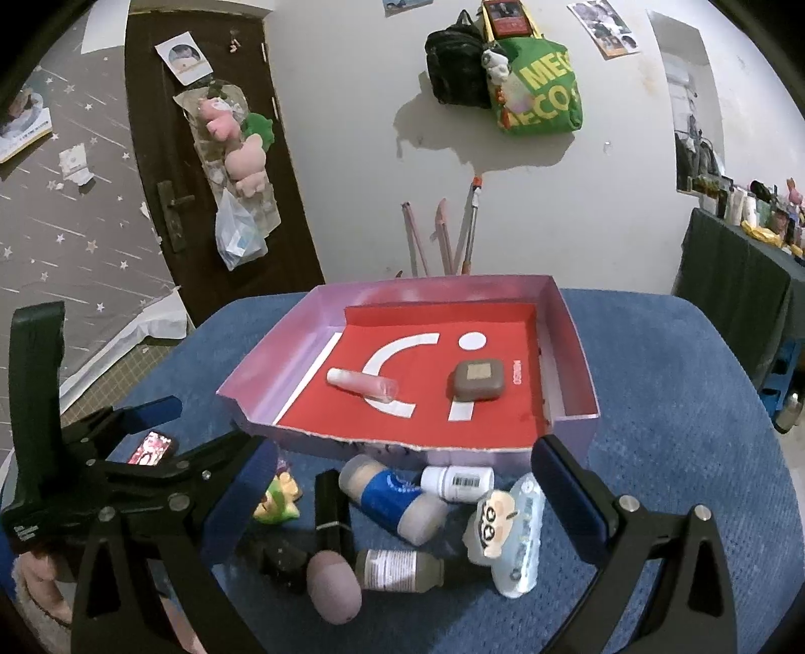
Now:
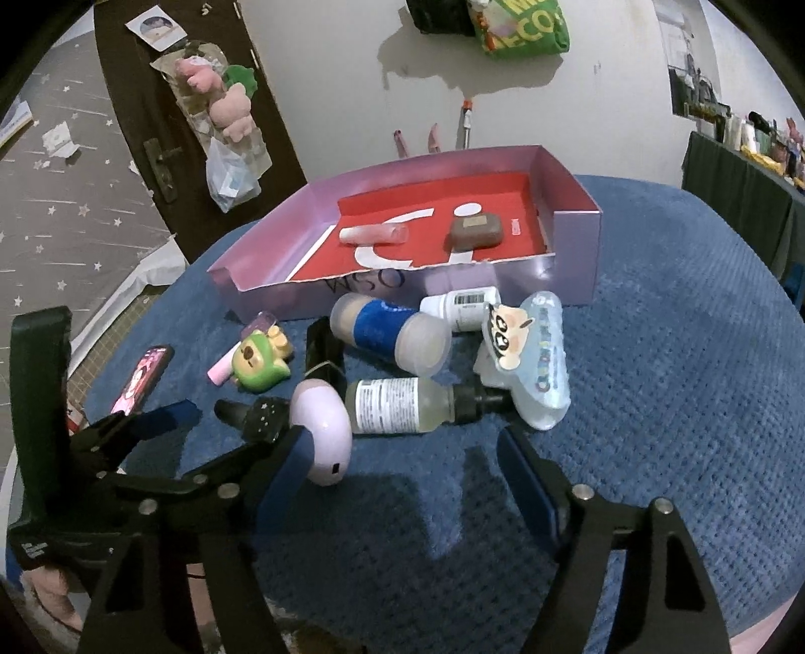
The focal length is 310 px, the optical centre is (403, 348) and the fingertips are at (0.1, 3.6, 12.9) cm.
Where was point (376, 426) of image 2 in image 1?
[380, 588]
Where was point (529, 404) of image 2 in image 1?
[503, 582]
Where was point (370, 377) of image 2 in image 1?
[375, 542]
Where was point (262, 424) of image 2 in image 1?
[279, 567]
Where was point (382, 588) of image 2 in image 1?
out of view
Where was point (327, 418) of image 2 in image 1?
[342, 590]
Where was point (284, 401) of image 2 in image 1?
[299, 555]
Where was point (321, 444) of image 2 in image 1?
[338, 608]
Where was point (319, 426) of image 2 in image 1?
[335, 596]
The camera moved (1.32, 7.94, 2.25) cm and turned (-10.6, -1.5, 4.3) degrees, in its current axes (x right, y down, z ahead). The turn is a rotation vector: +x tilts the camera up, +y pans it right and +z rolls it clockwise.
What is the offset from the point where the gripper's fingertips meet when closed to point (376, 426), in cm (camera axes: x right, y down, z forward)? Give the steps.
In image 1: (380, 588)
Lens distortion: too large to triangulate
Estimated depth ~ 15.2 cm
Right of the camera = (x - centre x) * depth / focal length = (376 - 403) * 15.2 / 310 = -1.3 cm
Down from the camera = (y - centre y) * depth / focal length = (426 - 348) * 15.2 / 310 = 3.8 cm
Offset = (right, down, depth) - fingertips = (-1.3, 3.8, 15.2) - (0.1, 3.6, 12.9) = (-1.4, 0.2, 2.3) cm
Is that point where the fingertips would close? no
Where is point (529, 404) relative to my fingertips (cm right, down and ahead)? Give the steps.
In image 1: (503, 582)
Lens distortion: too large to triangulate
Estimated depth ~ 13.1 cm
Right of the camera ~ 5.7 cm
Down from the camera ~ 2.5 cm
Offset = (right, down, depth) - fingertips = (5.7, 2.5, 13.1) - (0.1, 3.6, 12.9) = (5.6, -1.1, 0.2) cm
Is that point where the fingertips would close? no
